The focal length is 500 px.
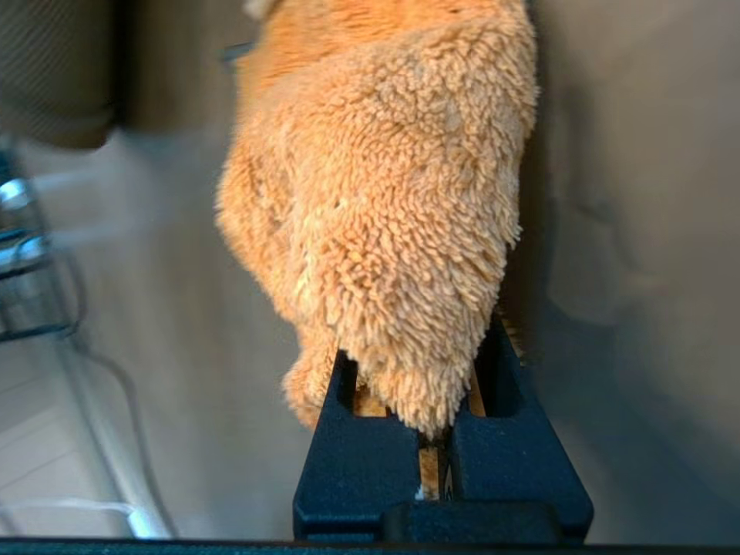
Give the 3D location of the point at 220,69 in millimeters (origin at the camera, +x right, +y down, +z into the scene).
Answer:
(-64, -89, 212)

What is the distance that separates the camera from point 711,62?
0.080 meters

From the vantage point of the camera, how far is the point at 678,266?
9.5 cm

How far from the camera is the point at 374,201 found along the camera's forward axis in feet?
0.284

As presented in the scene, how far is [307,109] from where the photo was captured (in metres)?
0.099

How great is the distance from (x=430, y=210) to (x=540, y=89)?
0.044 meters

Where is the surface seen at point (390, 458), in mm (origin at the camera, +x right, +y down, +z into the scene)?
(3, 28, 77)

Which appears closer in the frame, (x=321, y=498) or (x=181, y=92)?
(x=321, y=498)

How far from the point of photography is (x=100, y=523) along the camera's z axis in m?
2.203

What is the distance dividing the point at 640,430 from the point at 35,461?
2490mm

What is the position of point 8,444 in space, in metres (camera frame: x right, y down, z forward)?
(-1.433, 0.662, 1.950)

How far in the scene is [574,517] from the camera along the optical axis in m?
0.068

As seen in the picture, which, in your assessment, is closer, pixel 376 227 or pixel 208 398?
pixel 376 227

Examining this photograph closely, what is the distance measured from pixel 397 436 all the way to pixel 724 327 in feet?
0.218

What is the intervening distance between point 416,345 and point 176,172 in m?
0.259

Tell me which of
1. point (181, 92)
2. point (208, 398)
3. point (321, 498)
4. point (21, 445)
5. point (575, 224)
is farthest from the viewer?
point (21, 445)

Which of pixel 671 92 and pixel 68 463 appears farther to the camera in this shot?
pixel 68 463

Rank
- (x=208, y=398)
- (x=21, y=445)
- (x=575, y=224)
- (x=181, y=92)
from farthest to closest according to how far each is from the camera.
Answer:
(x=21, y=445) > (x=208, y=398) > (x=181, y=92) > (x=575, y=224)

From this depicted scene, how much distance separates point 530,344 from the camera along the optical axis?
0.132 metres

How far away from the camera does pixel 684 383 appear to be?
0.337 feet

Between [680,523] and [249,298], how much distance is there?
0.221 meters

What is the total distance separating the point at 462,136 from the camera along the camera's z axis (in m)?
0.086
